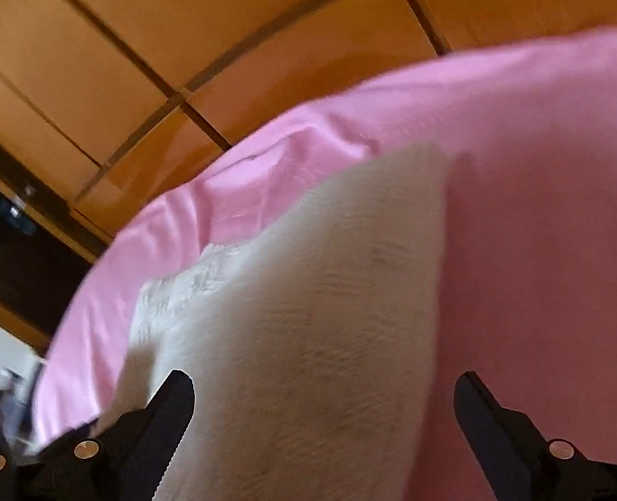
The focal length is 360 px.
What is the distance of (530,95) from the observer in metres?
0.251

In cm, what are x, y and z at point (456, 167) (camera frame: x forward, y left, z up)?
(25.5, -11.2, 6.5)

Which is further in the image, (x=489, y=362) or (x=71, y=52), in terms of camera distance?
(x=71, y=52)

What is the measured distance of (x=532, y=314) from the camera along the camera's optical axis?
16.0 cm

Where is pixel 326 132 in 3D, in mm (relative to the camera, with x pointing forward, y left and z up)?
(387, -19, 131)

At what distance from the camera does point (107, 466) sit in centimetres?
6.3

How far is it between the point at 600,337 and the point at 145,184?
835 millimetres

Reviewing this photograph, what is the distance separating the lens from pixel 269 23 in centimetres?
37.7

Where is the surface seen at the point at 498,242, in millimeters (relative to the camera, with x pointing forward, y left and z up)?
(197, -114, 7)

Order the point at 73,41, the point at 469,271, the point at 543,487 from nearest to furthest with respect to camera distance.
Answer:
1. the point at 543,487
2. the point at 469,271
3. the point at 73,41

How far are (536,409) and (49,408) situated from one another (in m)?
0.708

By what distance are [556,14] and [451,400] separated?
37.1cm

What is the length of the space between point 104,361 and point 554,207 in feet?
1.753

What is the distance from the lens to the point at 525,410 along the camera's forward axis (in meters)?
0.135

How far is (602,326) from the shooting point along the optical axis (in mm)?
131

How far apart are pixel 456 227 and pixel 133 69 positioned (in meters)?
0.539

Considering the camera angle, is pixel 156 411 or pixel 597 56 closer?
pixel 156 411

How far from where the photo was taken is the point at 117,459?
0.066 metres

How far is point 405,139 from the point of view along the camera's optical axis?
0.317 m

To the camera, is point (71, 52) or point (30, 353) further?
point (30, 353)

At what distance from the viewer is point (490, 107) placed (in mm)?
275

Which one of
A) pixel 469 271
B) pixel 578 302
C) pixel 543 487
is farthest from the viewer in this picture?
pixel 469 271

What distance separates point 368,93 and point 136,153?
0.513 m
